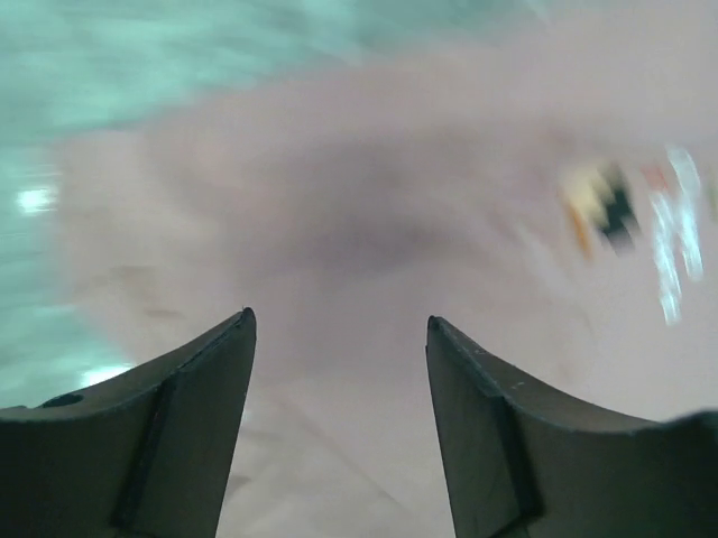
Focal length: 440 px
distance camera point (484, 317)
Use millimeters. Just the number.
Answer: 258
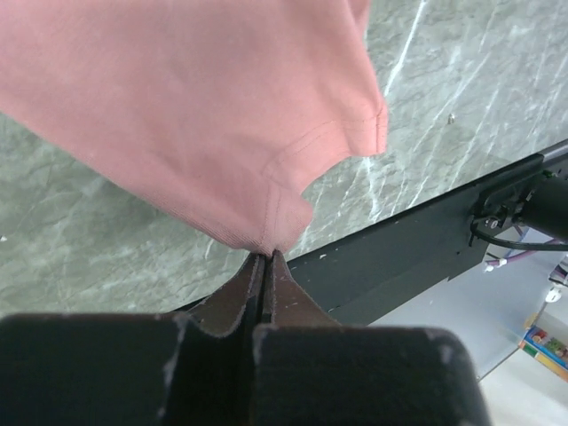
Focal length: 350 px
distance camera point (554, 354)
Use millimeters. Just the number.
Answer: 757
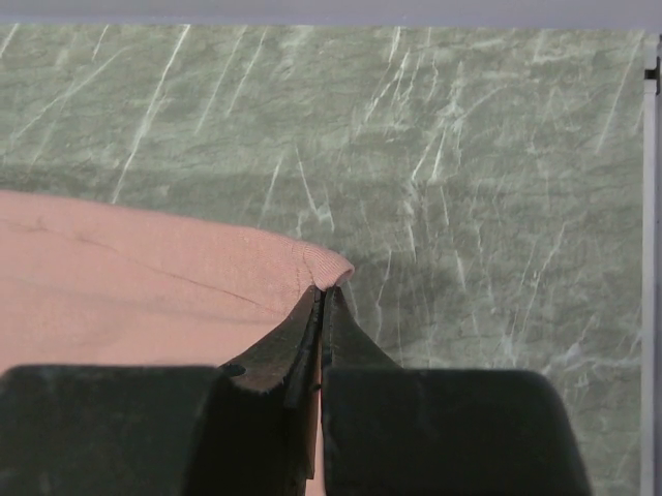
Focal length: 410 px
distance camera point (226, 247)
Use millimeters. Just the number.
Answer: 263
